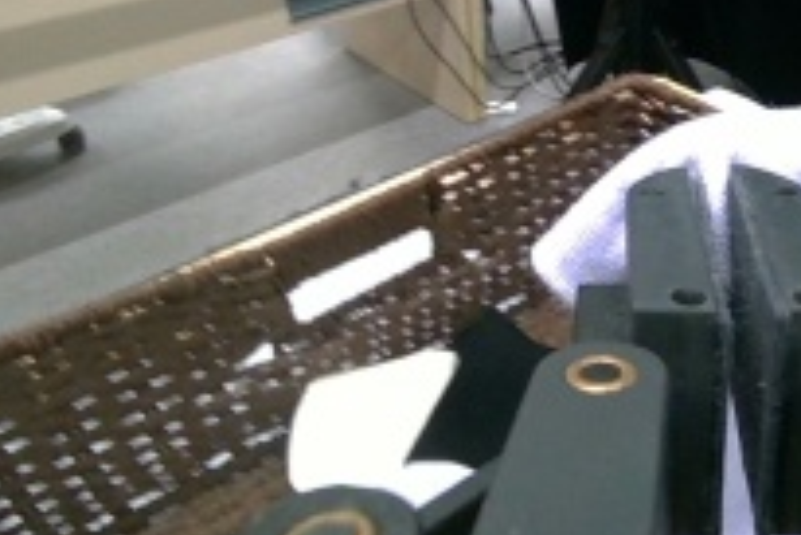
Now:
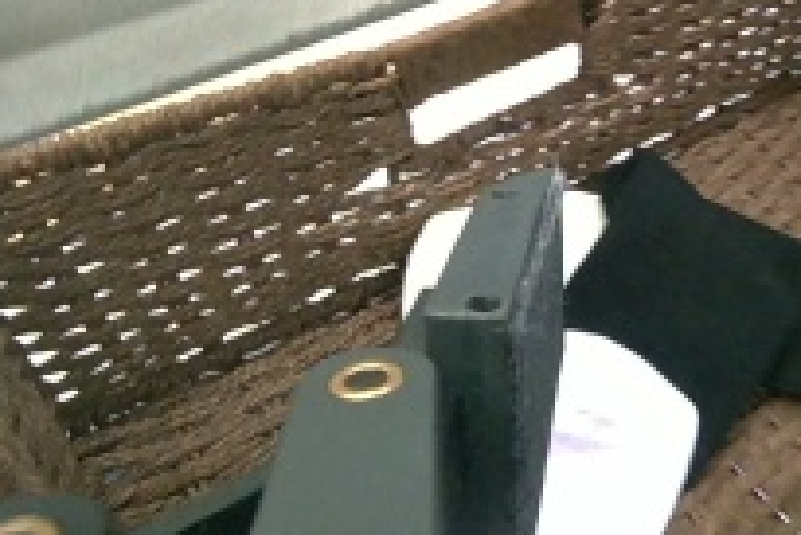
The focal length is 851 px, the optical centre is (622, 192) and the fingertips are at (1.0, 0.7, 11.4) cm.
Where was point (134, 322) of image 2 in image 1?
[53, 493]
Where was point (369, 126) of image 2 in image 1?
[255, 310]
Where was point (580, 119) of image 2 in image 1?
[437, 290]
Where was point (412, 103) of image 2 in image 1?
[290, 287]
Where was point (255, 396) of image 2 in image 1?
out of view
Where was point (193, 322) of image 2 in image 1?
[105, 490]
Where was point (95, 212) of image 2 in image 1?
[24, 397]
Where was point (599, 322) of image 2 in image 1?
[450, 452]
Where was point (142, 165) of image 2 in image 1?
[64, 355]
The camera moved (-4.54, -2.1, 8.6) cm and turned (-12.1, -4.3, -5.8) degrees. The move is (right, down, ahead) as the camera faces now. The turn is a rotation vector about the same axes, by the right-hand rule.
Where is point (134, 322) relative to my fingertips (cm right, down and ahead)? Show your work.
Match in image 1: (53, 493)
Lens distortion: small
Corrected for the turn = (53, 493) rotated by (12.1, 4.3, 5.8) degrees = (146, 244)
Disparity in y = 244 - 322 = -78 px
Pixels from centre = 244 - 192 = 52 px
Depth = (focal length · move down - pixels from centre · move ahead) / disparity = (851 · (-2.1) - 52 · 8.6) / (-78) = (-1787.1 - 447.2) / (-78) = -2234.3 / (-78) = 28.6 cm
Right of the camera = (x - centre x) · depth / focal length = (134 - 622) · 28.6 / 851 = -16.4 cm
Down from the camera = (y - centre y) · depth / focal length = (322 - 192) · 28.6 / 851 = 4.4 cm
Offset = (right, down, depth) - fingertips = (-16.4, 4.4, 28.6) - (1.0, 0.7, 11.4) = (-17.4, 3.7, 17.2) cm
Would the fingertips close on that exact spot? no
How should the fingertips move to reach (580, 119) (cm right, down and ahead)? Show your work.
Match in image 1: (437, 290)
Lens distortion: small
Corrected for the turn = (437, 290) rotated by (12.1, 4.3, 5.8) degrees = (503, 94)
Disparity in x = 503 - 580 = -77 px
Pixels from centre = 503 - 622 = -119 px
Depth = (focal length · move right - pixels from centre · move ahead) / disparity = (851 · (-4.54) - (-119) · 8.6) / (-77) = (-3863.54 - (-1023.4)) / (-77) = -2840.14 / (-77) = 36.9 cm
Right of the camera = (x - centre x) · depth / focal length = (580 - 622) · 36.9 / 851 = -1.8 cm
Down from the camera = (y - centre y) · depth / focal length = (119 - 192) · 36.9 / 851 = -3.2 cm
Offset = (right, down, depth) - fingertips = (-1.8, -3.2, 36.9) - (1.0, 0.7, 11.4) = (-2.8, -3.9, 25.5) cm
Would the fingertips close on that exact spot? no
